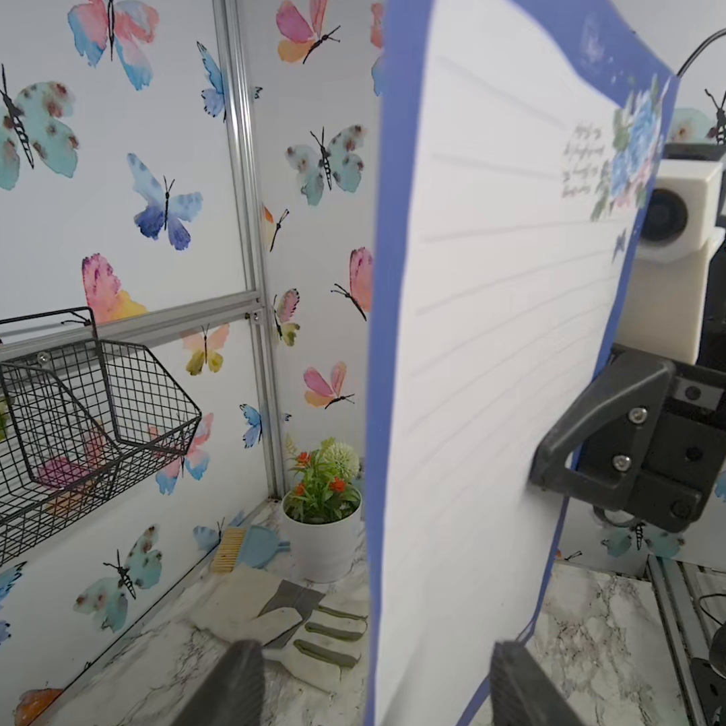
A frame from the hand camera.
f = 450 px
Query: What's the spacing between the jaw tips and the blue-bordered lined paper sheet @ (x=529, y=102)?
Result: approx. 0.102 meters
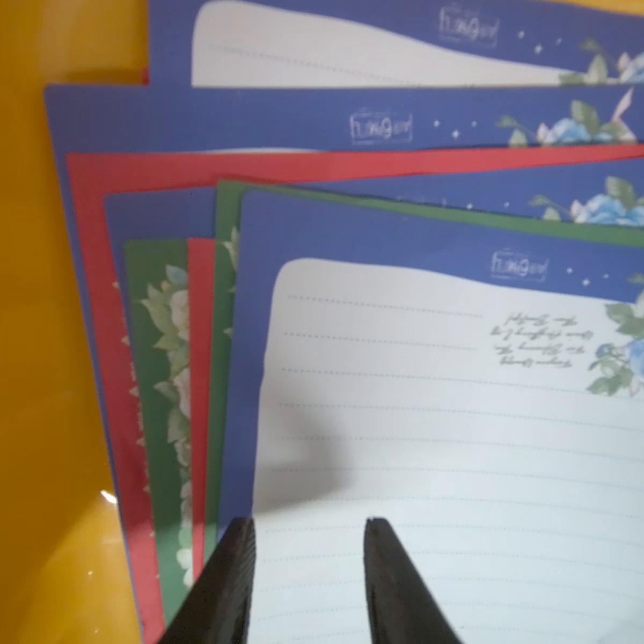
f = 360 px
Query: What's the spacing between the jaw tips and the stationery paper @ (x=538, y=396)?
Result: approx. 0.078 meters
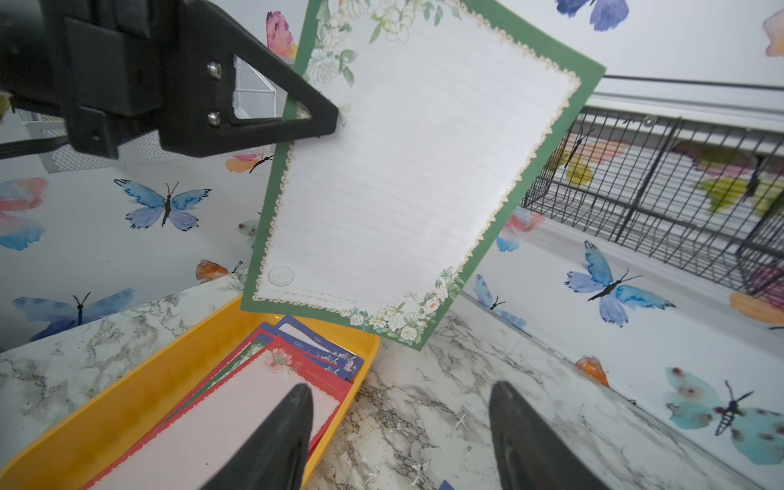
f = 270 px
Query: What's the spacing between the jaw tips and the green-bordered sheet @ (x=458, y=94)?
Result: approx. 0.161 meters
